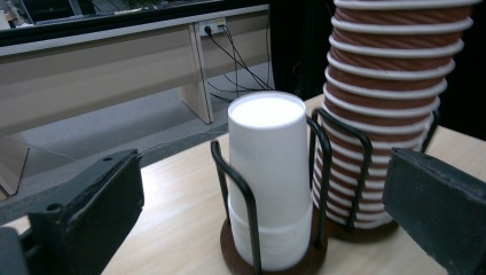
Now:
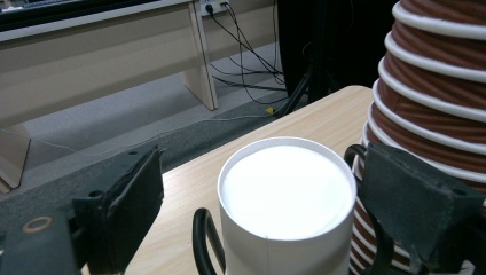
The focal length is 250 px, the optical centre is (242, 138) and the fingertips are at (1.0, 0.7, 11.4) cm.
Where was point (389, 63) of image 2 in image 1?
[331, 52]
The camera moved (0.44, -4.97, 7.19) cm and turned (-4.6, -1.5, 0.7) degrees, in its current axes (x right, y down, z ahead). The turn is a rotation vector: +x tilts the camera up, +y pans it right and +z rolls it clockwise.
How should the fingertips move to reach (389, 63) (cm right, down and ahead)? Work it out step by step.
In image 1: (331, 52)
Lens distortion: small
Without the rotation = (331, 52) rotated by (4.6, 1.5, -0.7) degrees = (340, 27)
Parallax in x = 340 - 389 = -49 px
Pixels from centre = 340 - 242 = 98 px
Depth = (focal length * move right - pixels from centre * move ahead) / parallax = (250 * 0.44 - 98 * 7.19) / (-49) = (110 - 704.62) / (-49) = -594.62 / (-49) = 12.1 cm
Right of the camera = (x - centre x) * depth / focal length = (389 - 242) * 12.1 / 250 = 7.1 cm
Down from the camera = (y - centre y) * depth / focal length = (63 - 138) * 12.1 / 250 = -3.6 cm
Offset = (right, down, depth) - fingertips = (7.1, -3.6, 12.1) - (1.0, 0.7, 11.4) = (6.1, -4.3, 0.7) cm
Between the fingers? no
